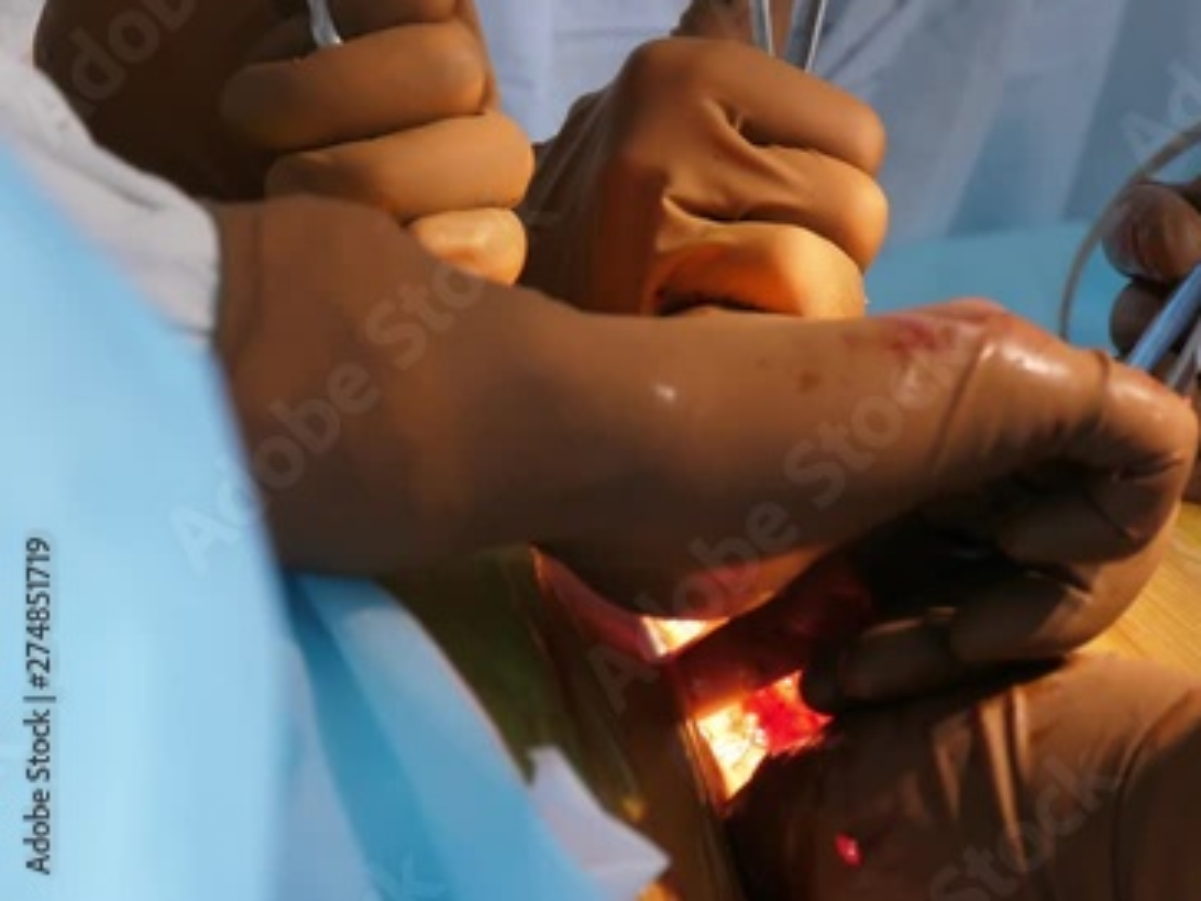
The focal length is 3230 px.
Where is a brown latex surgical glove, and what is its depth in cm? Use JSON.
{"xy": [654, 424], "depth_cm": 77.2}
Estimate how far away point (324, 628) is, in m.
0.790
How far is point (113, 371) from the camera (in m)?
0.686
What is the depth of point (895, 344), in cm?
80.1
